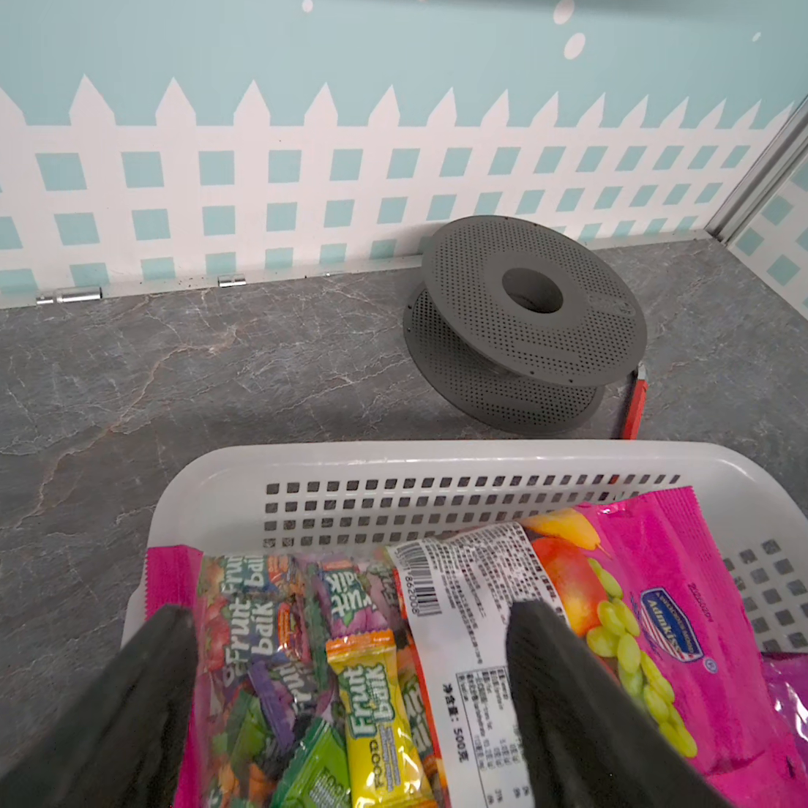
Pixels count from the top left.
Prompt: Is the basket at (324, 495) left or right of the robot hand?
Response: Pretty sure it's left.

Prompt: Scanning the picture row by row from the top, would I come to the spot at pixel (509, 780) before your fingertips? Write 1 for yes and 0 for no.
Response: 0.

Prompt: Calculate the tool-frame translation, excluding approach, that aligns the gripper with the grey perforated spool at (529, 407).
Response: Move 162 millimeters right and 143 millimeters down.

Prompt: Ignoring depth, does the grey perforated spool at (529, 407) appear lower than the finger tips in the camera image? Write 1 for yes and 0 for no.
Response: 0.

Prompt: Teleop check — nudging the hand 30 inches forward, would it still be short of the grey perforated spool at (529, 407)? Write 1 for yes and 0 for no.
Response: 0

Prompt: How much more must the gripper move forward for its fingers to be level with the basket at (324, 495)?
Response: Close to 137 millimeters.

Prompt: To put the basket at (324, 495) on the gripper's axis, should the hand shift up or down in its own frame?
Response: Move down.

